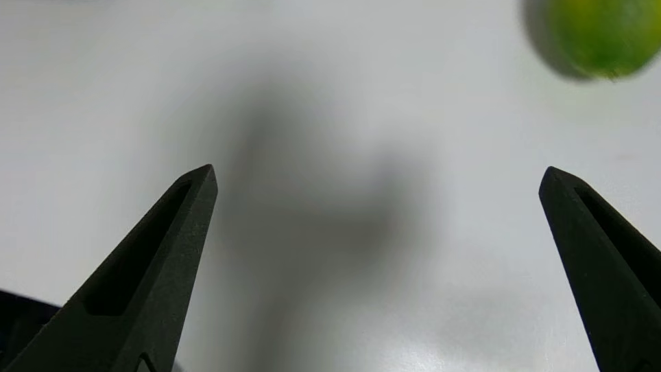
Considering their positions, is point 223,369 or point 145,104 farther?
point 145,104

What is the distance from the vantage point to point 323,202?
262mm

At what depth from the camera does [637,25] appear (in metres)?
0.22

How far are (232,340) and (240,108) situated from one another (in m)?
0.14

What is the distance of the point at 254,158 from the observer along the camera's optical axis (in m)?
0.27

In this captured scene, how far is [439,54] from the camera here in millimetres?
280

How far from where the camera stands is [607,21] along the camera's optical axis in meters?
0.22

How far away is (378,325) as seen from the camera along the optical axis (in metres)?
0.25

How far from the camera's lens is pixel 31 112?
0.28 metres

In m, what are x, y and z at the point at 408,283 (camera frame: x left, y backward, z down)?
(-0.044, -0.251, 0.055)

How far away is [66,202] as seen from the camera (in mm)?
265

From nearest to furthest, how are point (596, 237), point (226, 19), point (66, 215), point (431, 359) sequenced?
point (596, 237) < point (431, 359) < point (66, 215) < point (226, 19)

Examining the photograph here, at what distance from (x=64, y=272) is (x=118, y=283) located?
0.667 ft

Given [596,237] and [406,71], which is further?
[406,71]

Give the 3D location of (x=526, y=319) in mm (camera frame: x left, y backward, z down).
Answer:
(-110, -245, 75)

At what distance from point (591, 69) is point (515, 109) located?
1.75 inches

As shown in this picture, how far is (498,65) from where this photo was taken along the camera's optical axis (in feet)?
0.91

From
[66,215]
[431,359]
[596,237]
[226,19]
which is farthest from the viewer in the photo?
[226,19]

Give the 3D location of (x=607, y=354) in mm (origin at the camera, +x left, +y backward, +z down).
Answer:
(-59, -92, 36)

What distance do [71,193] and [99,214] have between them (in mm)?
22

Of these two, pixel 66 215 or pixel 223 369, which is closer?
pixel 223 369

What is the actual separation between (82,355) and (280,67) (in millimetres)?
234

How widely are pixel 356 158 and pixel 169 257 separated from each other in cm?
18.2
